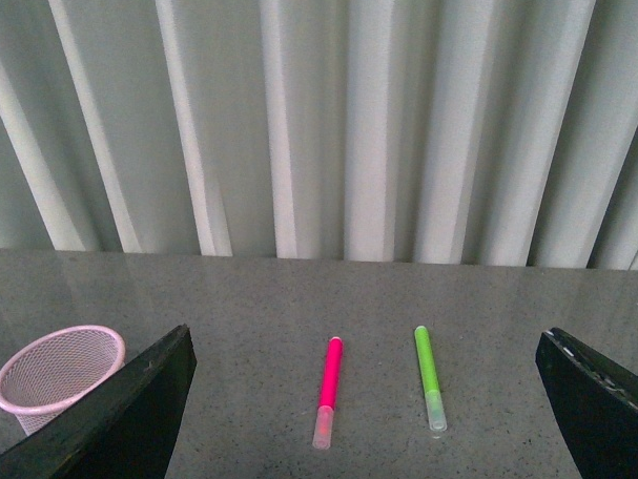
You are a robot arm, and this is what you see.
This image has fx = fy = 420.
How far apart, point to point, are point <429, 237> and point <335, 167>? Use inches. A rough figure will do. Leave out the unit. 7
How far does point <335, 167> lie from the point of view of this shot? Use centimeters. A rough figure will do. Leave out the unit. 62
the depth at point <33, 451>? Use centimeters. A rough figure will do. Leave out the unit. 6
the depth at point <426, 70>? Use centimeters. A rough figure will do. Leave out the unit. 55
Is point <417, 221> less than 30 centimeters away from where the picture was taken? No.
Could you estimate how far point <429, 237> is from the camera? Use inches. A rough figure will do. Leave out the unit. 25
